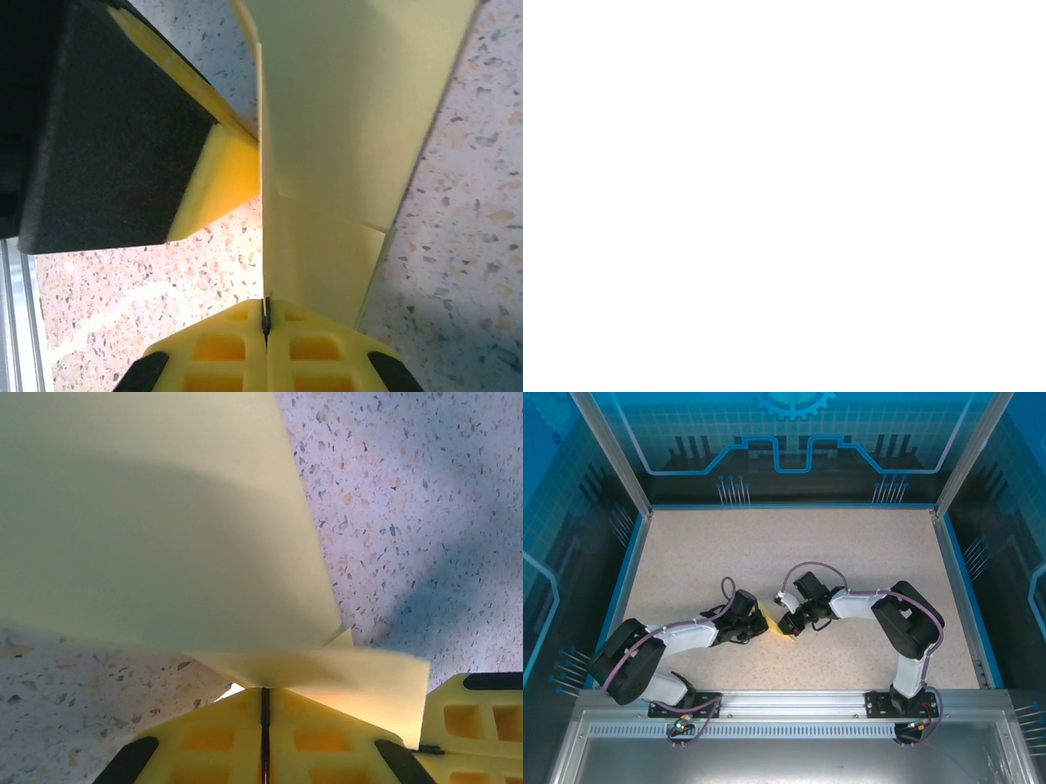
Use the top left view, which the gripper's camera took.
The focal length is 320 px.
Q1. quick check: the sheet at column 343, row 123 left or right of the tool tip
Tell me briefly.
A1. Measured against the claw, the sheet at column 343, row 123 lies right.

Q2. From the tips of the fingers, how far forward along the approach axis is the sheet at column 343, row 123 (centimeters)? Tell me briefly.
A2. The approach-axis offset between the TCP and the sheet at column 343, row 123 is 4.0 centimeters.

